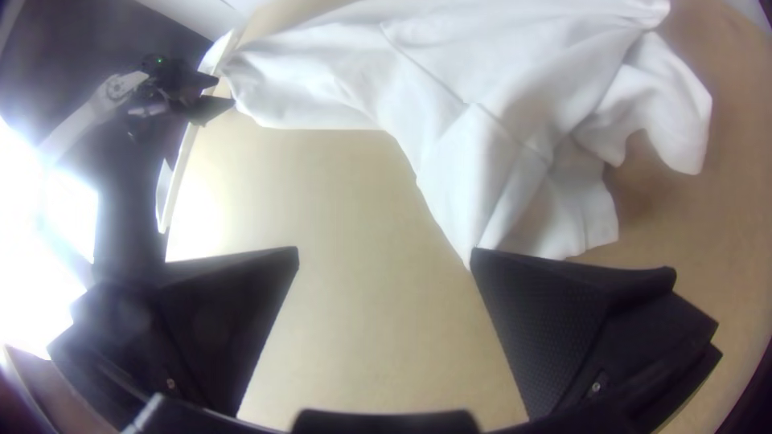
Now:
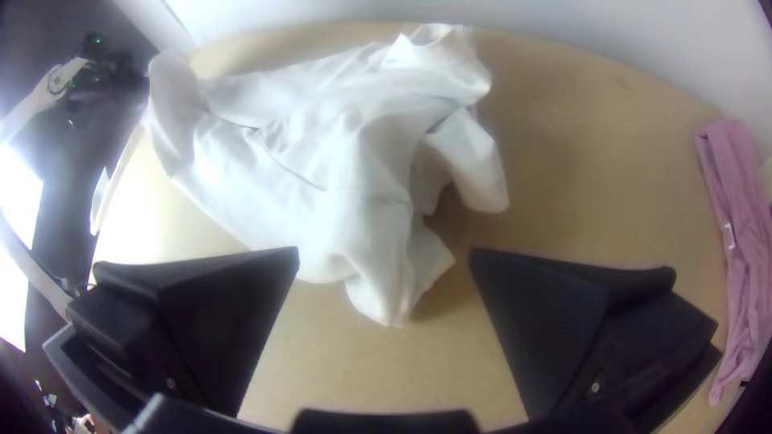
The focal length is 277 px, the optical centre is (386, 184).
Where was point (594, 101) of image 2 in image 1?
[723, 40]
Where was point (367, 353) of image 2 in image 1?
hidden
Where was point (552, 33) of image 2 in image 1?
out of view
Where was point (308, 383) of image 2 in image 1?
[510, 382]
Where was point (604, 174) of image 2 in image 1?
out of view
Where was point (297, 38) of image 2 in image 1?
out of view
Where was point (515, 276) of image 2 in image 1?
on the gripper
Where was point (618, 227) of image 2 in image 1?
out of view
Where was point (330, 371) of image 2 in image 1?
hidden
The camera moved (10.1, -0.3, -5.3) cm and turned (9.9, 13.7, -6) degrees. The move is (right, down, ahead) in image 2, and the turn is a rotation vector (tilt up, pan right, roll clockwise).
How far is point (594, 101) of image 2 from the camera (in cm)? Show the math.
Match in image 1: (723, 40)
Lens distortion: too large to triangulate
Estimated depth: about 21.2 cm
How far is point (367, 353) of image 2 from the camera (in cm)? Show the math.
Match in image 1: hidden, so can't triangulate
Estimated depth: about 18.1 cm
